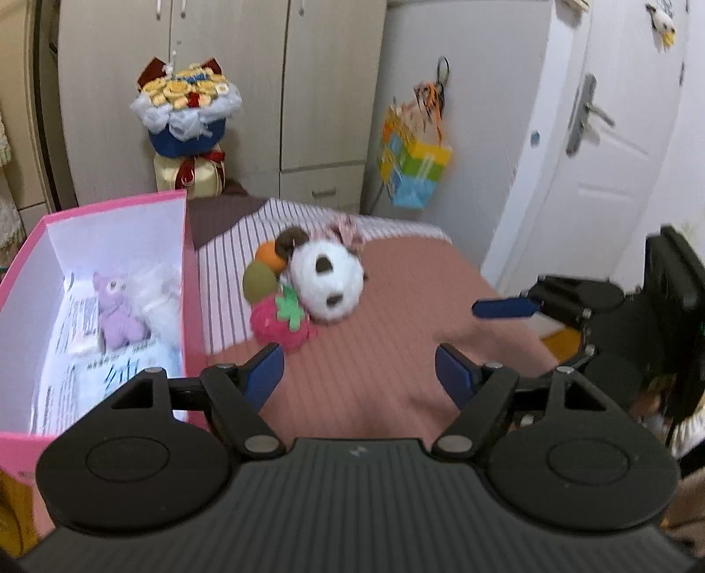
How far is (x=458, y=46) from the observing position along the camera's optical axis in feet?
2.289

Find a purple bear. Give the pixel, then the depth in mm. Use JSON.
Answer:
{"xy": [117, 307], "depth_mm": 276}

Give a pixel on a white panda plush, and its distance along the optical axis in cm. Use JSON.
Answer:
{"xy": [327, 282], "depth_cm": 32.2}

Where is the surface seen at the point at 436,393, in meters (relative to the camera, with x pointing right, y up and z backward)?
(0.078, -0.118, -0.297)

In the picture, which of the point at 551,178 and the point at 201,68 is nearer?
the point at 201,68

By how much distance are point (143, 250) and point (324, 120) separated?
867 mm

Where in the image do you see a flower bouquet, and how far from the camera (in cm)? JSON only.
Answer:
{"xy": [187, 109], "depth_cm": 57.9}

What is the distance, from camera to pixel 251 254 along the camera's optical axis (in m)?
0.421

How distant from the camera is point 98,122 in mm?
648

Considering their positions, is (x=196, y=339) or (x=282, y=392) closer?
(x=196, y=339)

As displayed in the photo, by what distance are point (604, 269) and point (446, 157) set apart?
3.146ft

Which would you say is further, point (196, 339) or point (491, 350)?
point (491, 350)

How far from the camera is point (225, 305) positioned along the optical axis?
1.158ft

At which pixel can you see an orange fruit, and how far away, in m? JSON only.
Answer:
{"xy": [270, 255], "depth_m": 0.364}

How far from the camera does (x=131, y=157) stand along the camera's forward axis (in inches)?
30.35

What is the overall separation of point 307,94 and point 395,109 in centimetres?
30.6

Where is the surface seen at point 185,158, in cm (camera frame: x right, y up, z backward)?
(-41.9, 27.8, -69.8)

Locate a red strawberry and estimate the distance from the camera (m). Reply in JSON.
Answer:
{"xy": [280, 323], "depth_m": 0.300}

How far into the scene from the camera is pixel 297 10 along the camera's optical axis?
0.753 m

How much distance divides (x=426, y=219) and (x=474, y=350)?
67.8 cm

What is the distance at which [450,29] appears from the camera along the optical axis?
0.704m

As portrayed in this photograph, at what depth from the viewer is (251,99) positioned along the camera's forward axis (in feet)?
2.869

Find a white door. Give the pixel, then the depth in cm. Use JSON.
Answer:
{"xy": [595, 144], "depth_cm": 67.6}
